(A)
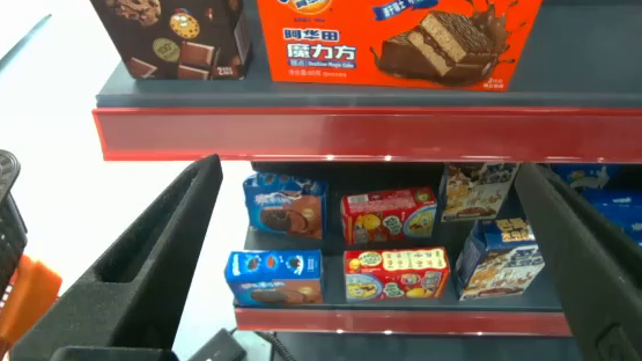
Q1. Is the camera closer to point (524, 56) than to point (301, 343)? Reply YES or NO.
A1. YES

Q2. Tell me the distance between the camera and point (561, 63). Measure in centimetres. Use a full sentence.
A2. Measured from the camera, point (561, 63) is 29.7 cm away.

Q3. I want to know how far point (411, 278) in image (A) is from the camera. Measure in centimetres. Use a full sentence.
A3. The camera's distance to point (411, 278) in image (A) comes out to 56.8 cm.

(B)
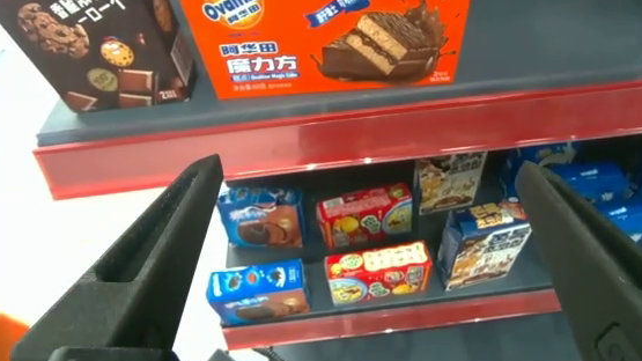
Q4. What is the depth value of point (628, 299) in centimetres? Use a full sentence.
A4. The camera sees point (628, 299) at a depth of 7.4 cm.

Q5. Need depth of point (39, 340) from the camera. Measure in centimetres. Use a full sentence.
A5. Point (39, 340) is at a depth of 6.8 cm.

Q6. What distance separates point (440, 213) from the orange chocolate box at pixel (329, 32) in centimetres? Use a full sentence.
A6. The Euclidean distance from point (440, 213) to the orange chocolate box at pixel (329, 32) measures 52.5 cm.

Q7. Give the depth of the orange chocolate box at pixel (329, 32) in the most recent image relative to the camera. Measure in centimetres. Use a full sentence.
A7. The z-distance from the camera to the orange chocolate box at pixel (329, 32) in the most recent image is 25.7 cm.

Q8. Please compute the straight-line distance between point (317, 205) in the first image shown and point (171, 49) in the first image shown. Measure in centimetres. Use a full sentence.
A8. Going straight from point (317, 205) in the first image shown to point (171, 49) in the first image shown covers 40.1 cm.

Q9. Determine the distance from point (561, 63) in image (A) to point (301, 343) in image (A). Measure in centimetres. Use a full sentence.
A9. A string stretched from point (561, 63) in image (A) to point (301, 343) in image (A) would measure 91.0 cm.

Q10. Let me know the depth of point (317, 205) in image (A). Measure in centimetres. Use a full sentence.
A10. Point (317, 205) in image (A) has a depth from the camera of 65.3 cm.

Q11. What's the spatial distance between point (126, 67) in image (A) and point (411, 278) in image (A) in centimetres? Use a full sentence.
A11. The Euclidean distance from point (126, 67) in image (A) to point (411, 278) in image (A) measures 45.6 cm.

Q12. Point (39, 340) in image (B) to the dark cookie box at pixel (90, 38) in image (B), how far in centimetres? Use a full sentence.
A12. The distance separating point (39, 340) in image (B) and the dark cookie box at pixel (90, 38) in image (B) is roughly 25.0 cm.

